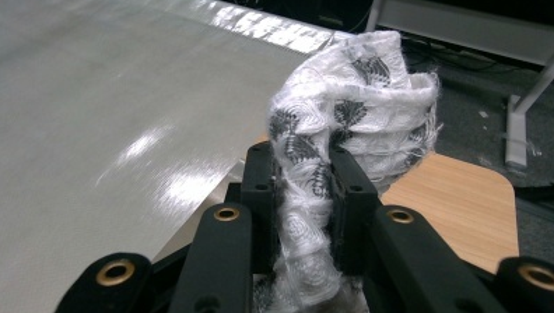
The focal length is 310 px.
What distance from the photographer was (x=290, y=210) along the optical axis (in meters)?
0.088

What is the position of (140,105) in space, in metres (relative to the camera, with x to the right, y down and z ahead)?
(-0.199, -0.075, 0.439)

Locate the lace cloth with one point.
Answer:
[339, 116]

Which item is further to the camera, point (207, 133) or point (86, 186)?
point (207, 133)

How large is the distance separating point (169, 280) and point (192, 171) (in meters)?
0.305

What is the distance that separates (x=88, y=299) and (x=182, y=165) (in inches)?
12.85

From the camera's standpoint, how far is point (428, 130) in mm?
111

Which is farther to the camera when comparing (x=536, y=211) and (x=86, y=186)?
(x=536, y=211)

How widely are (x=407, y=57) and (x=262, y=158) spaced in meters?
1.876

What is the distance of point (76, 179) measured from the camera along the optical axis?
349 mm

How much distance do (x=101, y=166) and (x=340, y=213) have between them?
0.364m

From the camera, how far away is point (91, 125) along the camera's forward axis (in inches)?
16.10

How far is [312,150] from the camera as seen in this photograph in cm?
9.2

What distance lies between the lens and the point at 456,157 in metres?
1.232

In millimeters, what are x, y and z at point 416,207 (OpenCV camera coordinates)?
(152, 56, 335)

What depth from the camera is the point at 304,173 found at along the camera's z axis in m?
0.090

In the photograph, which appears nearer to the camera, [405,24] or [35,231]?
[35,231]

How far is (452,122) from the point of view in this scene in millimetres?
1372
